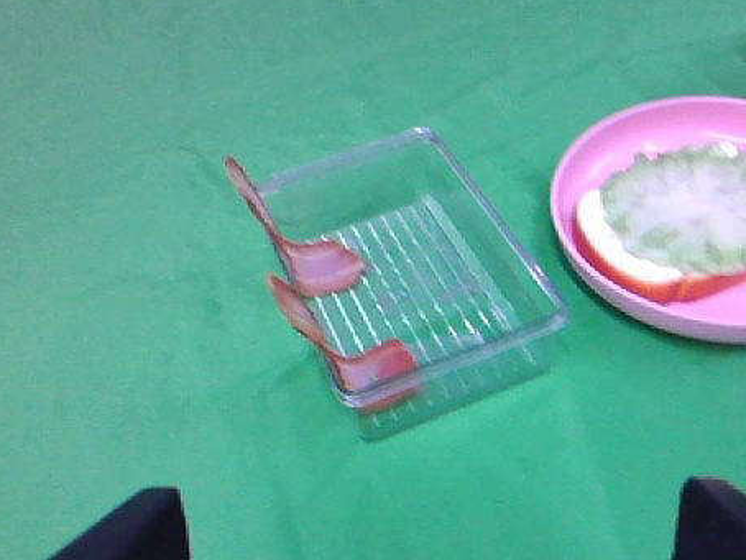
For the bread slice seen at x=654, y=281 to switch to the other side of the gripper, must it move left or right in the camera's view?

left

Suppose the bacon seen at x=322, y=265 and the bread slice seen at x=654, y=281 trade spots. Would the bacon seen at x=322, y=265 then be the one farther left in the image?

no

In the camera image, if the gripper moves a little to the left, is it moving toward or away from the bacon seen at x=322, y=265?

toward

